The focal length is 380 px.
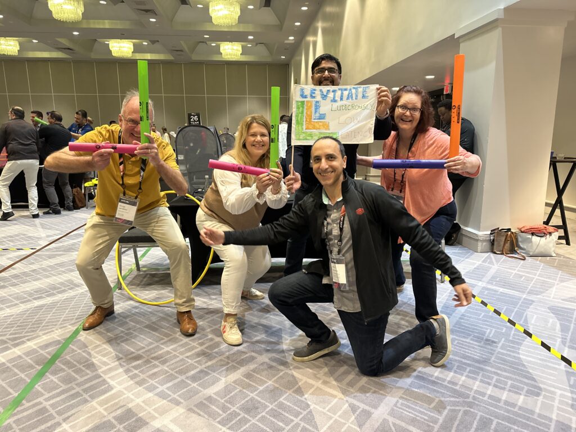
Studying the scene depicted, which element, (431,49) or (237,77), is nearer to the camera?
(431,49)

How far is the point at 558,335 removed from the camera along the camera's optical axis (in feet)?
7.88

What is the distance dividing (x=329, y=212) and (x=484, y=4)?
11.6 ft

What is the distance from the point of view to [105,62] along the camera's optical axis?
48.5 feet

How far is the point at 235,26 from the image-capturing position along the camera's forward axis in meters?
11.1

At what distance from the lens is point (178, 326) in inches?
102

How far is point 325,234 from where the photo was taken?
1.95 meters

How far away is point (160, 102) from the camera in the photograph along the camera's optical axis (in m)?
15.3

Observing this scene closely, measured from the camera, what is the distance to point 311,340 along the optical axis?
2.21 m

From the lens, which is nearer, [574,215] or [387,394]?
[387,394]

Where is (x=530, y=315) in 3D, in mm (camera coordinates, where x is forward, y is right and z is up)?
(2672, 1691, -697)

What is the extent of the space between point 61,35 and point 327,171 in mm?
13015

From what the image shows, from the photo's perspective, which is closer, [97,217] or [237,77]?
[97,217]

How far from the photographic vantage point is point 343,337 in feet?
7.95

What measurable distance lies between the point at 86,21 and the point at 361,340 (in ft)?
39.8

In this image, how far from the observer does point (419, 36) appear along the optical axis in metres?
5.25

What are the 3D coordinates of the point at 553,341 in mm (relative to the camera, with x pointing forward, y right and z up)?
(2334, 1618, -764)

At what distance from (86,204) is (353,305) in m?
6.76

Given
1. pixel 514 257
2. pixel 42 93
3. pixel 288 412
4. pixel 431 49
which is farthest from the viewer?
pixel 42 93

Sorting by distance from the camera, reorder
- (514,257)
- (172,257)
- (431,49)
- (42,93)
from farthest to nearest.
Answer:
(42,93)
(431,49)
(514,257)
(172,257)

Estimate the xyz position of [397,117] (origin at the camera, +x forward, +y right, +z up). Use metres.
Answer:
(2.25, 0.64, 0.58)

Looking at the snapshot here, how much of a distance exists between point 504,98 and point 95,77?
15.1m

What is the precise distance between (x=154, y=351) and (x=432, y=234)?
5.86 ft
